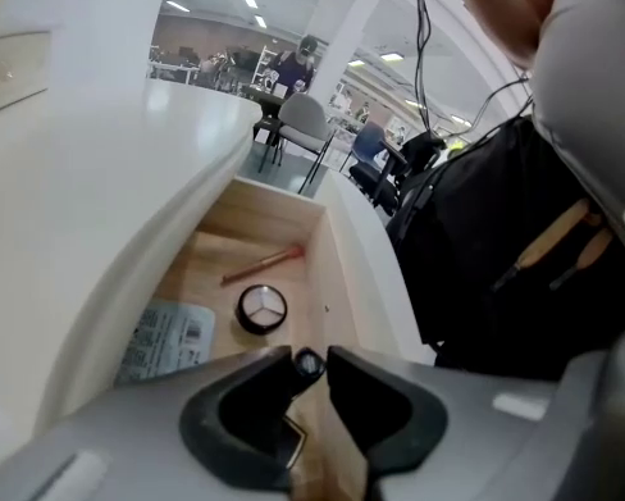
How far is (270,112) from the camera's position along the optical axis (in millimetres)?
1780

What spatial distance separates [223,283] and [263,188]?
12.0cm

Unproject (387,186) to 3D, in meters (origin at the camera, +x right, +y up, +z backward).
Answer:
(0.634, 0.541, -1.532)

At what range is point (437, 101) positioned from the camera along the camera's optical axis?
2294 millimetres

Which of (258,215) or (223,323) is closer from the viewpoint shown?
(223,323)

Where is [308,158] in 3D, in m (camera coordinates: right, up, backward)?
(-0.057, 1.291, -2.538)

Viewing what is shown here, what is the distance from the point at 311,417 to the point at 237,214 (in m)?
0.239

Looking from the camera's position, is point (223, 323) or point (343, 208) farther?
point (343, 208)

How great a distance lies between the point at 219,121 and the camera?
0.477 ft

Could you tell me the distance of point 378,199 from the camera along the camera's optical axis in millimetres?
1511

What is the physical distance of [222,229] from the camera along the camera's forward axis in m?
0.242

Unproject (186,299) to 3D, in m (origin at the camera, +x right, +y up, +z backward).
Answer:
(-0.130, -0.051, -0.174)

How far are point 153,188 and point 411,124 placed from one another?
3.472 metres

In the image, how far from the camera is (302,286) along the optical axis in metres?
0.247

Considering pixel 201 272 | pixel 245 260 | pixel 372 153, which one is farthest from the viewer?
pixel 372 153

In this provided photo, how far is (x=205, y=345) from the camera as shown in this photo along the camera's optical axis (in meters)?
0.155

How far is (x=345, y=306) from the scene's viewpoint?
0.159 metres

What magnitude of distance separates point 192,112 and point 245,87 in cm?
196.2

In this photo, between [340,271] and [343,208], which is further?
[343,208]

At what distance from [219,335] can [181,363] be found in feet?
0.145

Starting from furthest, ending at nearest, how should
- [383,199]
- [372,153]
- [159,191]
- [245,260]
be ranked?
1. [372,153]
2. [383,199]
3. [245,260]
4. [159,191]

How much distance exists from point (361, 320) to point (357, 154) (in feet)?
7.855

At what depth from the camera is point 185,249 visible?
0.208m
